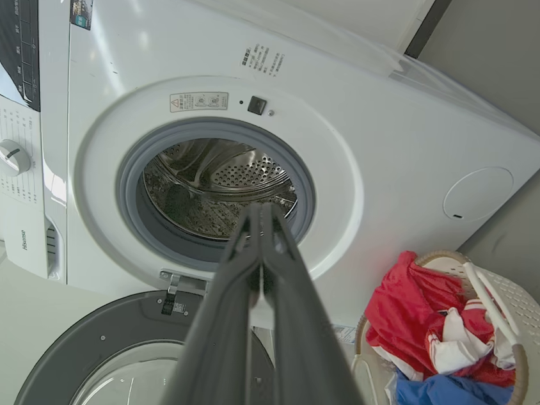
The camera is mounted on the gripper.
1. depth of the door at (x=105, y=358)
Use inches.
Approx. 21.4 inches
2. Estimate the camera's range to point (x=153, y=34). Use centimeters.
Approx. 35.4 centimeters
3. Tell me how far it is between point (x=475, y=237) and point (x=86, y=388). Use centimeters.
Approx. 75.1 centimeters
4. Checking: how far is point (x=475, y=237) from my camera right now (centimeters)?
Approx. 61.2 centimeters
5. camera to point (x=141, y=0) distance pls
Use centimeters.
Approx. 33.2 centimeters
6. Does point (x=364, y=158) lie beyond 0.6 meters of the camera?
No
